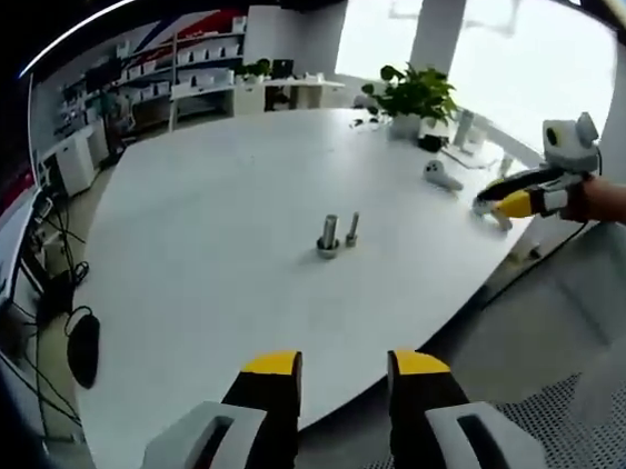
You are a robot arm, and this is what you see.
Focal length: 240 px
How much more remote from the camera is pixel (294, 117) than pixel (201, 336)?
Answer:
82.9 cm
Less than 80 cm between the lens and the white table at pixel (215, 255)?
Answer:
Yes
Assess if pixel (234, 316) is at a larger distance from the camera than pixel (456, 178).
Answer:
No
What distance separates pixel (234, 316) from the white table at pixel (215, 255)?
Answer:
12.2 cm
